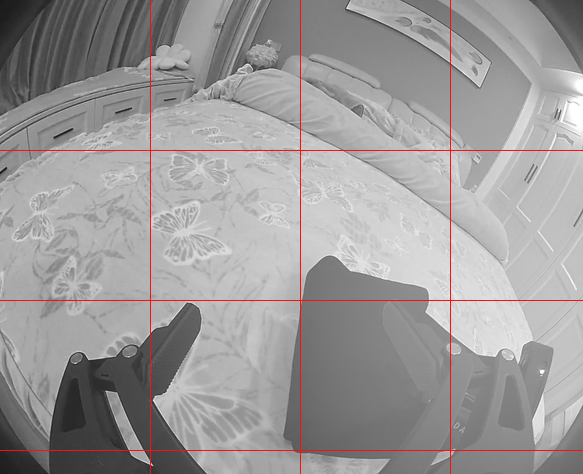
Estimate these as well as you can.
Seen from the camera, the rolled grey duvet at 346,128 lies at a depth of 86.9 cm.
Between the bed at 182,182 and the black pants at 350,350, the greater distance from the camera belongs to the bed.
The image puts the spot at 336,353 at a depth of 20.0 cm.
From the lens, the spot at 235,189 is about 38.4 cm away.
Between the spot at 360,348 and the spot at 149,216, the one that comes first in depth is the spot at 360,348.
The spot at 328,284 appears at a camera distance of 25.8 cm.
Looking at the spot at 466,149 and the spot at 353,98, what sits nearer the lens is the spot at 353,98.
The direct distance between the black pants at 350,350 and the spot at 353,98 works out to 134.2 cm.
